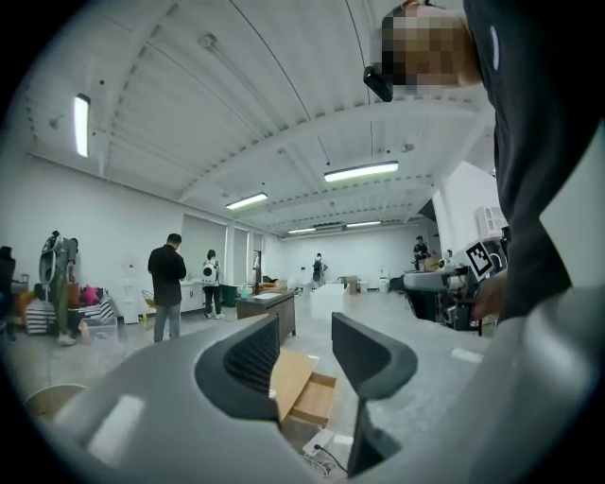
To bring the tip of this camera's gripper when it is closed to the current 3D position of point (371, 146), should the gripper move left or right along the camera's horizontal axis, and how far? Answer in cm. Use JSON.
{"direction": "right", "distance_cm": 101.4}

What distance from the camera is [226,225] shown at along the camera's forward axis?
171.38 inches

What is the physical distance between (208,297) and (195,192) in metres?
2.29

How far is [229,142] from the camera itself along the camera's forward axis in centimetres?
163.2

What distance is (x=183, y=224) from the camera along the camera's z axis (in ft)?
9.89

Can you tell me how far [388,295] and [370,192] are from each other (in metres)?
3.55

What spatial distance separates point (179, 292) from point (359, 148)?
127.49 inches

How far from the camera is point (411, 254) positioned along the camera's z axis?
4.75m

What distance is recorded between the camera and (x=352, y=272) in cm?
542.4

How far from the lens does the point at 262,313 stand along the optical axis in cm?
151.3

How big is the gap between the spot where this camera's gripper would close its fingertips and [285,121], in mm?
2057

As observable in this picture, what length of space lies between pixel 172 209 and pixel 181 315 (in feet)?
8.30

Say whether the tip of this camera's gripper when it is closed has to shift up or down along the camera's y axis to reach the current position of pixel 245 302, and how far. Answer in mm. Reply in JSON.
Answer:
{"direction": "down", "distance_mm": 666}

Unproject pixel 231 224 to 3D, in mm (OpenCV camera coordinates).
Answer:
(-2457, -685, 4480)

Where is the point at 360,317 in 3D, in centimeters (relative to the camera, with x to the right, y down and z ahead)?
(124.0, 159.0, 281.2)

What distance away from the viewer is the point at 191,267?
3.13m

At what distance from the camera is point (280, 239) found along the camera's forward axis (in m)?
6.60

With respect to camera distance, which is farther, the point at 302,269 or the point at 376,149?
the point at 302,269

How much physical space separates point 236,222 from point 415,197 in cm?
565.1

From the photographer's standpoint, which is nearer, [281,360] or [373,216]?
[281,360]

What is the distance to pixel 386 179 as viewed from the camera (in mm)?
2625

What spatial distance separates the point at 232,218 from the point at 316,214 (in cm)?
276.6

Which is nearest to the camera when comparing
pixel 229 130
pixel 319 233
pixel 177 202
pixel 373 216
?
pixel 229 130

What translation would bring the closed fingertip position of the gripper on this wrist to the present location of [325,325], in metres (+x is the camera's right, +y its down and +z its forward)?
(0.408, 1.507, 2.407)

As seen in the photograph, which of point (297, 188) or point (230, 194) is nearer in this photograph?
point (230, 194)

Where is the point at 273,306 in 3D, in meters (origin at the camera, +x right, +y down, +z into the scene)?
(-0.381, 0.781, 1.689)

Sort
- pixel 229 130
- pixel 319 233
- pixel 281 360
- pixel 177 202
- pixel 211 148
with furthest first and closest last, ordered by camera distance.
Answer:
pixel 319 233 > pixel 177 202 > pixel 211 148 > pixel 229 130 > pixel 281 360
